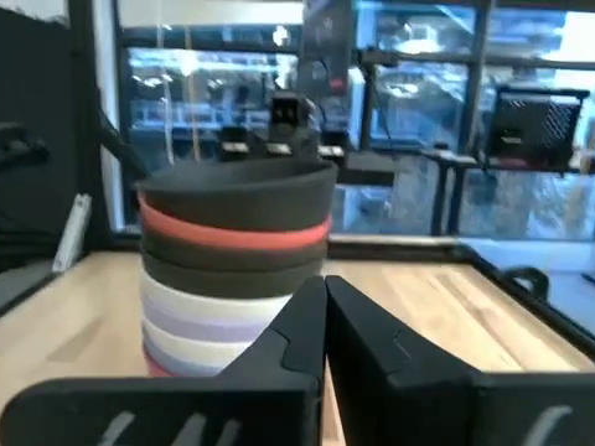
the spot at pixel x=79, y=26 distance from lens (feet): 2.2
farther from camera (the spot at pixel x=272, y=60 vs the spot at pixel x=232, y=148): spot at pixel x=272, y=60
the spot at pixel x=581, y=218 distance from the spot at pixel x=286, y=43 (feet): 10.9
which farther the spot at pixel x=117, y=337 or the spot at pixel x=526, y=150: spot at pixel x=526, y=150
the spot at pixel x=286, y=43 depth value (feet): 11.9
